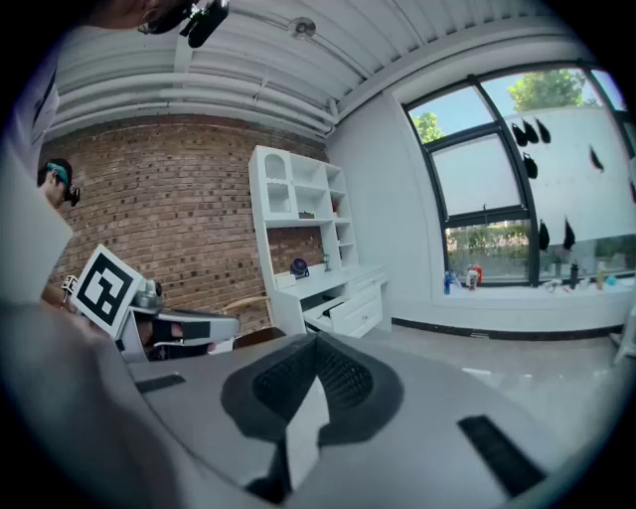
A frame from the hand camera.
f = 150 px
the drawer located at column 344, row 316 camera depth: 621 mm.
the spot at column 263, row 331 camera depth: 1094 mm.
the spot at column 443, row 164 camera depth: 1136 mm.
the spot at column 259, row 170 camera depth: 1004 mm.
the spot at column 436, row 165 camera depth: 1191 mm.
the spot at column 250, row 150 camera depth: 1256 mm.
